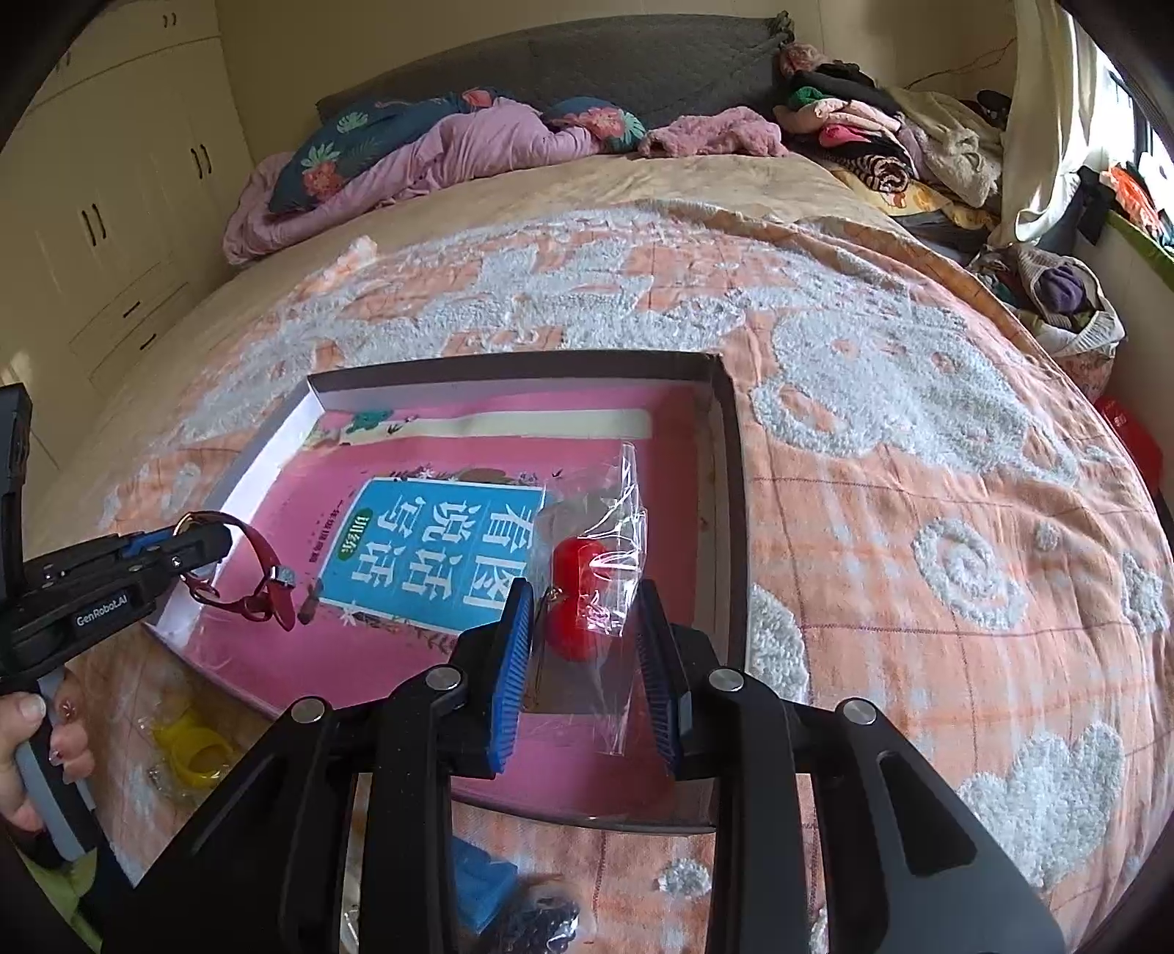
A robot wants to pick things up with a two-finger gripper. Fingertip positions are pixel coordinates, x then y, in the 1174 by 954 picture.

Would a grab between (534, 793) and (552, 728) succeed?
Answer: No

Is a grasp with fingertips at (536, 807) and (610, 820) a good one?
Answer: No

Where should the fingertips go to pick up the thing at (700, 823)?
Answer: [[587, 853], [594, 778]]

